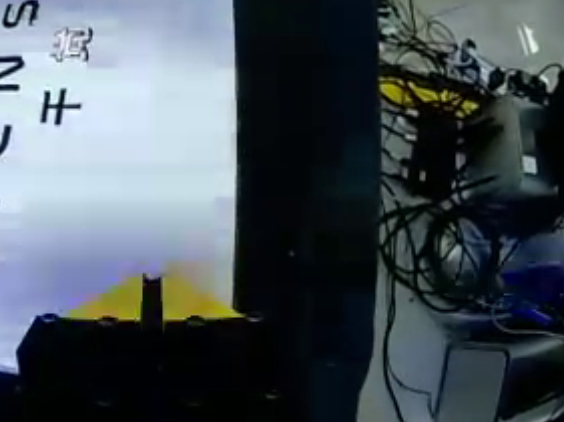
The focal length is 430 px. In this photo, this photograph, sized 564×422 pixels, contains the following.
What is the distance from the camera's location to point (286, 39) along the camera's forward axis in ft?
0.695

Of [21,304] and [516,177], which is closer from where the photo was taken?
[21,304]

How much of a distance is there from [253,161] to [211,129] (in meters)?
0.068

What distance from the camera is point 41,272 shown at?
108 millimetres

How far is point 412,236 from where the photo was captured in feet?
3.216

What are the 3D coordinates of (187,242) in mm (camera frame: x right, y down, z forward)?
(-26, 9, 118)

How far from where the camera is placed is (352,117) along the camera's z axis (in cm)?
21.6

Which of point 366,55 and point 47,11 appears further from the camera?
point 366,55

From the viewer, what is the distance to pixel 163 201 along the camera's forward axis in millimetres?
118

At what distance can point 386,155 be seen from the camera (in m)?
1.006

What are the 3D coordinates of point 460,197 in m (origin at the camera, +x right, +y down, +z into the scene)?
(0.460, -0.012, 1.019)

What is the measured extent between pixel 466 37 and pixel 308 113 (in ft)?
4.659

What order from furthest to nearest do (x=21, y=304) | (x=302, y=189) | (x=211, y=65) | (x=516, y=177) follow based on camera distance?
(x=516, y=177) → (x=302, y=189) → (x=211, y=65) → (x=21, y=304)

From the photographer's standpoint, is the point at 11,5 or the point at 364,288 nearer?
the point at 11,5

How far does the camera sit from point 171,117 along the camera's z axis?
0.123m

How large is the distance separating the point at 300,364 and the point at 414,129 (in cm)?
95.8

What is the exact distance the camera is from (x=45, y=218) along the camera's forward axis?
11.1 centimetres

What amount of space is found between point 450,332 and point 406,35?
86.7cm

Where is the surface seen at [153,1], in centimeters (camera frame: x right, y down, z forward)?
(-4.3, -7.3, 13.0)

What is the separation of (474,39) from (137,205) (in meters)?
1.566

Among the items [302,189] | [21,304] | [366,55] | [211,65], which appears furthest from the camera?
[366,55]

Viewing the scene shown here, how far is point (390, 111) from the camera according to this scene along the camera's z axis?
3.447ft
